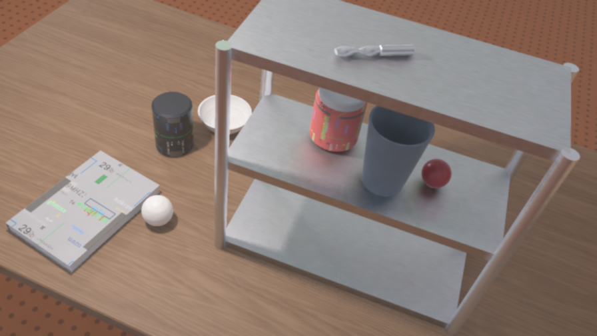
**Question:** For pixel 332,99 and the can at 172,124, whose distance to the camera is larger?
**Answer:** The can at 172,124.

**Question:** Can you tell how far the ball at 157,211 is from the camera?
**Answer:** 36.6 in.

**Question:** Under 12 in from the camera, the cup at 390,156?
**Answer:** No.

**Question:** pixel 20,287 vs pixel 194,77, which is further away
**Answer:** Pixel 20,287.

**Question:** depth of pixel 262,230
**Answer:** 37.9 in.

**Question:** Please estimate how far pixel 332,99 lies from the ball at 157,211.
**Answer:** 14.4 in.

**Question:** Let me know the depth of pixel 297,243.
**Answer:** 37.6 in.

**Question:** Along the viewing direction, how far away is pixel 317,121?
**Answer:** 31.8 in.

